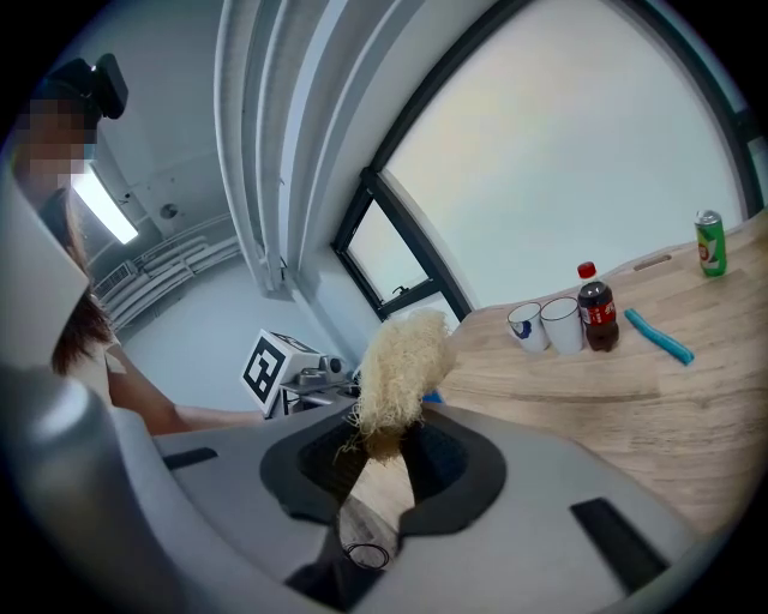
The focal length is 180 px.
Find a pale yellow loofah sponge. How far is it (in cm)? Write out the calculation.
Location: (409, 356)
Endpoints: (364, 358), (423, 395)
Size in the image = √((423 - 364)² + (395 - 358)²) = 70 px
Physical size ≈ 3.8 cm
Distance = focal length · physical size / size in the image = 180 · 3.8 / 70 = 9.8 cm
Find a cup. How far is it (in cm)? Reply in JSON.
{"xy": [534, 333], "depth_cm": 30.6}
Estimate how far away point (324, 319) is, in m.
2.218
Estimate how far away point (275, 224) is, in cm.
121.5
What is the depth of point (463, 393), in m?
0.376
